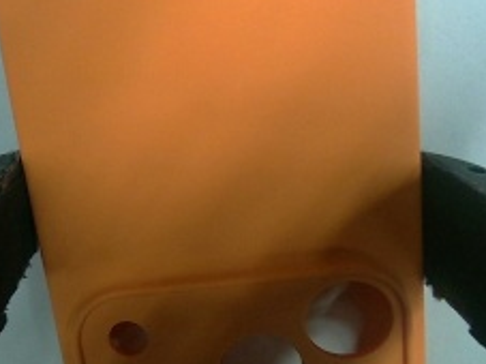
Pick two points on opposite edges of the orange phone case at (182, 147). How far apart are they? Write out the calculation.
Real span ≈ 6.7 cm
Edges: (22, 151), (417, 142)
Span in pixels = √((417 - 22)² + (151 - 142)²) = 395 px
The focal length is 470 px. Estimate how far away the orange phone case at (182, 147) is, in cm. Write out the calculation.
Depth = focal length · real span / span in pixels = 470 · 6.7 / 395 = 8.0 cm
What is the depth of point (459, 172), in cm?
7.6
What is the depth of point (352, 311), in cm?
8.4
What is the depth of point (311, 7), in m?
0.074
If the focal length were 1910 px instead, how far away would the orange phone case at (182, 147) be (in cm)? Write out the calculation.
Depth = focal length · real span / span in pixels = 1910 · 6.7 / 395 = 32.4 cm
